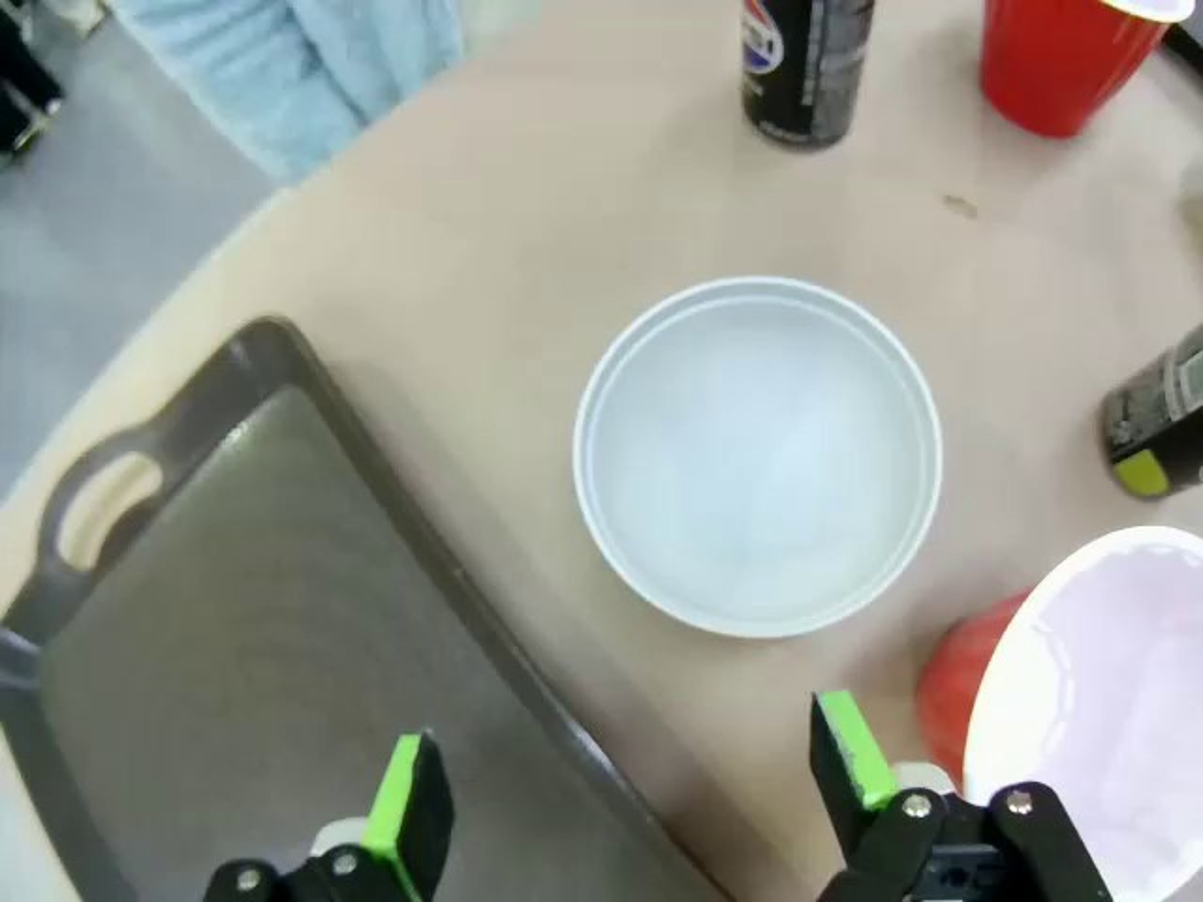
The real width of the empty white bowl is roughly 4.4 inches.
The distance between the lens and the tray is 10.1 inches.
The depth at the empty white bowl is 9.5 inches.
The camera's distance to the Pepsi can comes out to 8.7 inches.
